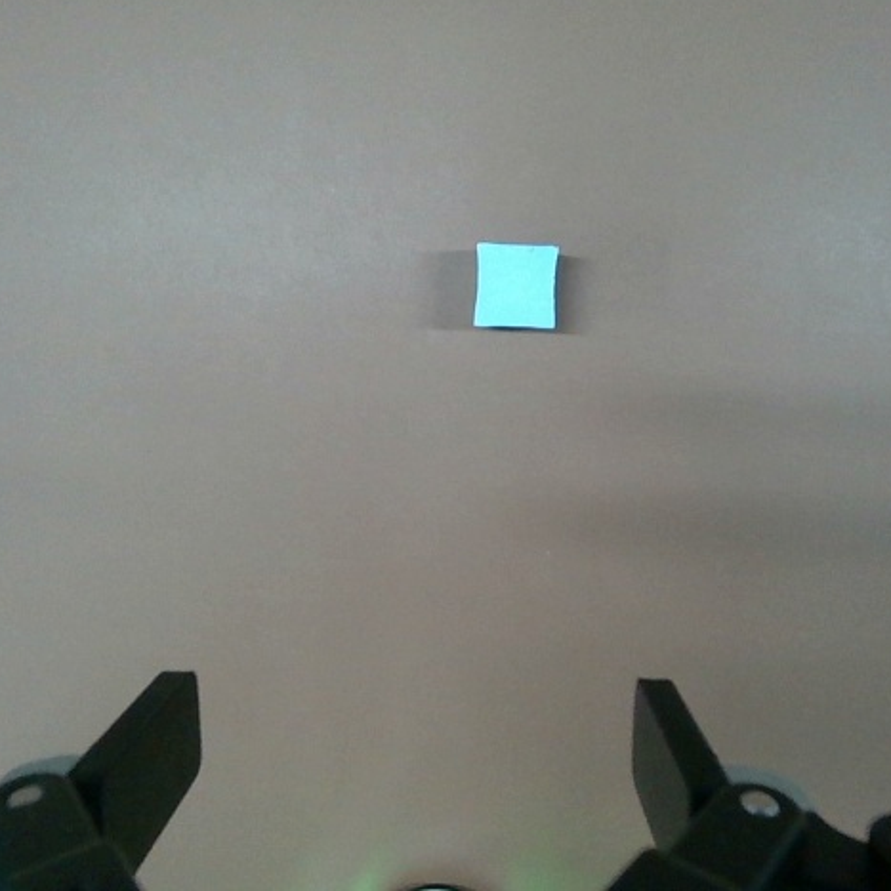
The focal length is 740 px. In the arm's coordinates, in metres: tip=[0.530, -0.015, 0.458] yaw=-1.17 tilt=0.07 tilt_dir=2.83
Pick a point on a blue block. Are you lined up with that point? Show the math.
Blue block: pixel (516, 294)
Spot straight below the gripper: (478, 436)
Gap right in the image ≈ 0.031 m
Gap up in the image ≈ 0.113 m
Image right, in the arm's axes = (cos(yaw), sin(yaw)) = (cos(-1.17), sin(-1.17)) = (0.390, -0.921)
Image up, in the arm's axes = (-sin(yaw), cos(yaw)) = (0.921, 0.390)
Move = gap right × image right + gap up × image up = 0.031 × (0.390, -0.921) + 0.113 × (0.921, 0.390) = (0.116, 0.016) m
Goal = tip + move = (0.530, -0.015) + (0.116, 0.016) = (0.646, 0.001) m
Distance to move = √(0.116² + 0.016²) = 0.117 m
Lined up (within 0.02 m)? 0.117 ≥ 0.02, so no
